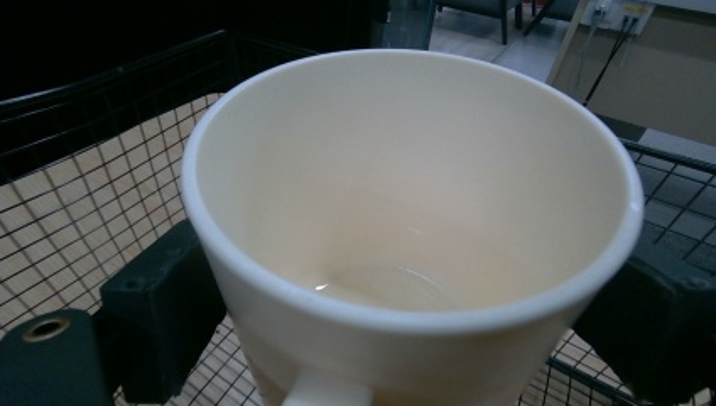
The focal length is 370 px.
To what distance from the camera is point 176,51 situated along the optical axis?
0.683 ft

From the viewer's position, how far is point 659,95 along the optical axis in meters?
1.153

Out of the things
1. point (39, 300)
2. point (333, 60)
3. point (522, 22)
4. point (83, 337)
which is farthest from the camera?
point (522, 22)

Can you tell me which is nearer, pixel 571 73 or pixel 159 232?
pixel 159 232

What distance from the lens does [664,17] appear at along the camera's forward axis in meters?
1.059

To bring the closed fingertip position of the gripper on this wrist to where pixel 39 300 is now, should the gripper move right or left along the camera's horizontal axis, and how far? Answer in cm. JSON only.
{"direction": "left", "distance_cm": 25.4}

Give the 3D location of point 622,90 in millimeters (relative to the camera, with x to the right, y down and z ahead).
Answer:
(868, -367, 1193)

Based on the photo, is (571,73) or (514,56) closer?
(571,73)

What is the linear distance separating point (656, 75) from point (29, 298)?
60.17 inches

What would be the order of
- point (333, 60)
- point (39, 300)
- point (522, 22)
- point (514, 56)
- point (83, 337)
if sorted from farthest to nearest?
point (522, 22), point (514, 56), point (39, 300), point (333, 60), point (83, 337)

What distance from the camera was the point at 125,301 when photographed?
60mm

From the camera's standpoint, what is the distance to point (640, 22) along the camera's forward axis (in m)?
1.085

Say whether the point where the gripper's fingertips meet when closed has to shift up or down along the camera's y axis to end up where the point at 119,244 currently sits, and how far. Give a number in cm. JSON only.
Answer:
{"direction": "down", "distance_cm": 2.9}

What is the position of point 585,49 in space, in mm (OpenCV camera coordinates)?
(746, -499, 1192)

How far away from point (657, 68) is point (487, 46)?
171.6cm

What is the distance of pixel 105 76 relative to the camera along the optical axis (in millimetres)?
176

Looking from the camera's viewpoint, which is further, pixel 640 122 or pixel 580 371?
pixel 640 122

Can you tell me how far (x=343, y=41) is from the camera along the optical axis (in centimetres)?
120.1

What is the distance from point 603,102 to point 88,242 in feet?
4.782

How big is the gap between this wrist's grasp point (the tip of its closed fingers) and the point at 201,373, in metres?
0.187

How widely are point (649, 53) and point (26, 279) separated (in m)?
1.511

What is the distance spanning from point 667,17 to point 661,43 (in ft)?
0.221

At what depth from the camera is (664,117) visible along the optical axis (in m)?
1.175

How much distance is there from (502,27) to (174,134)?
120.65 inches

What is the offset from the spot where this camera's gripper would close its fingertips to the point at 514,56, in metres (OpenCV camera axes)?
(1.092, -1.029, 2.450)

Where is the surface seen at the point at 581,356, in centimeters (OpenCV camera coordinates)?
(15.5, 10.6, 25.2)

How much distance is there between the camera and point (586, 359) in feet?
0.825
